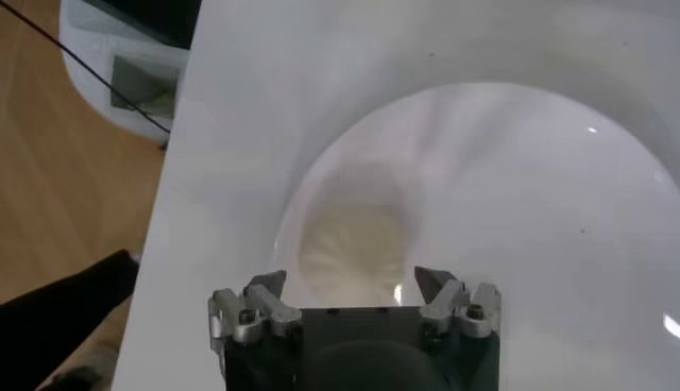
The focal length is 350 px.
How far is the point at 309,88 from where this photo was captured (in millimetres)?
293

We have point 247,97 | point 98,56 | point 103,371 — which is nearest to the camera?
point 247,97

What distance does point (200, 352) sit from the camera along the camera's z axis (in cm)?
29.6

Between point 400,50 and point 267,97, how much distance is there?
11.7 cm

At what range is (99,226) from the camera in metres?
1.097

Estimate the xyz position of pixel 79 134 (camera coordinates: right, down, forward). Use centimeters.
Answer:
(-83.7, -21.4, 110.1)

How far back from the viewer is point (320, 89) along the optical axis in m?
0.292

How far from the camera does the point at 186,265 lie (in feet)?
0.978

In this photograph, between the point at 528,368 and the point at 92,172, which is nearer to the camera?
the point at 528,368

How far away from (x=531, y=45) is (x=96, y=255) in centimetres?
127.4

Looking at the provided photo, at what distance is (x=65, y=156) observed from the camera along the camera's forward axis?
1.105m

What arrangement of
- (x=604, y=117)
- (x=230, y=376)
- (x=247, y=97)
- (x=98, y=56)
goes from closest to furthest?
(x=230, y=376), (x=604, y=117), (x=247, y=97), (x=98, y=56)

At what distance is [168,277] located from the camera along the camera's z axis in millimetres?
299

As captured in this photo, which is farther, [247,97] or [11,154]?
[11,154]

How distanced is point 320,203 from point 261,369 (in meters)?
0.154

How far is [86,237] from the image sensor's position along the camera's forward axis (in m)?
1.099

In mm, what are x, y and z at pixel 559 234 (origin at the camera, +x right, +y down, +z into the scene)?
(170, 25, 272)

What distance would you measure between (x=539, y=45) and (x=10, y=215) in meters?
1.497

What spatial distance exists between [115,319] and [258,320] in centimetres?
118.4

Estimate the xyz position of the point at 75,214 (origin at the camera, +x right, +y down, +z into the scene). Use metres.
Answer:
(-0.848, 0.039, 1.102)

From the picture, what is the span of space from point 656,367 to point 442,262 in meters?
0.177

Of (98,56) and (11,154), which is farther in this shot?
(11,154)

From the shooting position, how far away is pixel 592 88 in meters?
0.276
